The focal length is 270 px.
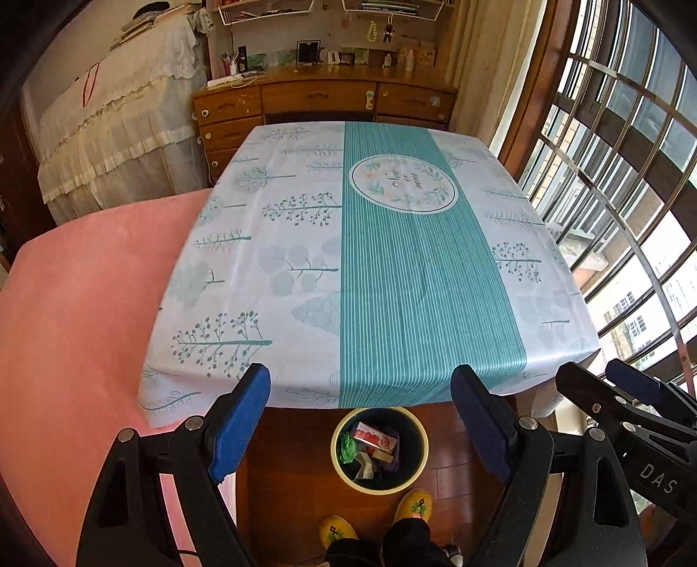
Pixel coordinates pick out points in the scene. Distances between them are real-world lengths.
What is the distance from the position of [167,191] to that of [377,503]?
1663 mm

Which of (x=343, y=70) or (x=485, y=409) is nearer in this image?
(x=485, y=409)

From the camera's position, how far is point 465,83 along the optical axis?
0.72 meters

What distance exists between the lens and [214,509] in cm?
4.2

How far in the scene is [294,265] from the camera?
13.05 inches

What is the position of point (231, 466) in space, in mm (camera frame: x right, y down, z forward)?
(-42, 55, 68)

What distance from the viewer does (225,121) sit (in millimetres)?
902

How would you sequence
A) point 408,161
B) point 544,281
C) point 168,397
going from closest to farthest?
point 168,397, point 544,281, point 408,161

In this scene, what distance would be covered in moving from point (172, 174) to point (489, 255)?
139.5 centimetres

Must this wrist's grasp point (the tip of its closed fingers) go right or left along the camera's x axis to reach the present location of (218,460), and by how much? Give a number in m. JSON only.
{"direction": "left", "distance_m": 0.042}

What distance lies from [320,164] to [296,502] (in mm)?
935

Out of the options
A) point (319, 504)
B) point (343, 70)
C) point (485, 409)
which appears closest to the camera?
point (485, 409)

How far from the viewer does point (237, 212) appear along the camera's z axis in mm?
383

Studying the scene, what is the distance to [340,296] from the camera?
31.1 centimetres

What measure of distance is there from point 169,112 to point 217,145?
328mm

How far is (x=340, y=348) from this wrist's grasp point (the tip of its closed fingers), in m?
0.15

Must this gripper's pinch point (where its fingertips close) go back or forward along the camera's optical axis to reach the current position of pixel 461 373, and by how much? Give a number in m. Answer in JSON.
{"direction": "back", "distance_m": 0.029}

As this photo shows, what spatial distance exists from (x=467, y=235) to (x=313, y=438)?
75.1 centimetres

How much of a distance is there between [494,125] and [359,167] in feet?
1.91

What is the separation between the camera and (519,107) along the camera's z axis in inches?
24.78

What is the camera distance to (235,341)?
27.0 cm

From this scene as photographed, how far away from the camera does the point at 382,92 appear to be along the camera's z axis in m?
0.85

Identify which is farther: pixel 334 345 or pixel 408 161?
pixel 408 161

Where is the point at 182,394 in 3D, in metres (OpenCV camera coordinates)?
(-0.243, 0.130, 0.291)

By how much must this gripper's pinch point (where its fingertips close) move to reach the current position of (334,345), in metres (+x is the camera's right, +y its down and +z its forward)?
(-0.027, 0.013, 0.148)

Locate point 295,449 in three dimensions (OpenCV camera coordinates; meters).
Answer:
(-0.210, 0.486, 0.756)

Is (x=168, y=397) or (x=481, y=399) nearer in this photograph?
(x=481, y=399)
